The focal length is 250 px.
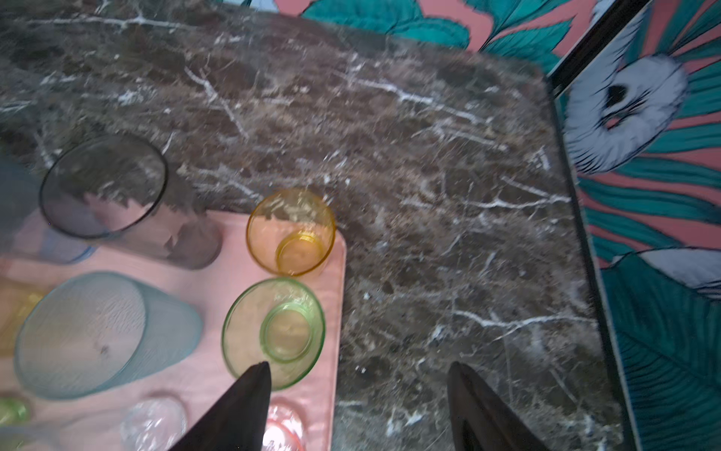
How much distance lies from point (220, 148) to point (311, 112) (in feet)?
0.48

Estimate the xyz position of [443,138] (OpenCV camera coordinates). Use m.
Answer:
(0.144, -0.149, 0.423)

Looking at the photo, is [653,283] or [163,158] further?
[653,283]

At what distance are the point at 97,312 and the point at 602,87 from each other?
0.76m

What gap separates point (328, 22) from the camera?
0.50 m

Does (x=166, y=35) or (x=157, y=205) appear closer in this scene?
(x=157, y=205)

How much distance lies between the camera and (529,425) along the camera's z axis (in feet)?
0.96

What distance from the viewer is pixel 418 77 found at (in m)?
0.46

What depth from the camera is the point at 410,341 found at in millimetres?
310

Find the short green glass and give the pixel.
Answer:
(273, 331)

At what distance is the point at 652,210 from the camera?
0.36 metres

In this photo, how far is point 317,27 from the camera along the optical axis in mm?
479

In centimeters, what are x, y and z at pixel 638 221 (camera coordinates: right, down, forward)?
(41.8, -1.8, 37.6)

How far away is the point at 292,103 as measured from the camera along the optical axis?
16.24 inches

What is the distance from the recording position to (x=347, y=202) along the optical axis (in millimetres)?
363

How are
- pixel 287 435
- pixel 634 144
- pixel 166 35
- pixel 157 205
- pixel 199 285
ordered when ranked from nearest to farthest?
pixel 157 205
pixel 287 435
pixel 199 285
pixel 634 144
pixel 166 35

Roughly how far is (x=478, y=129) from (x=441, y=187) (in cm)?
13.9

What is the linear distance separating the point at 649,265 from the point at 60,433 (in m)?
0.72
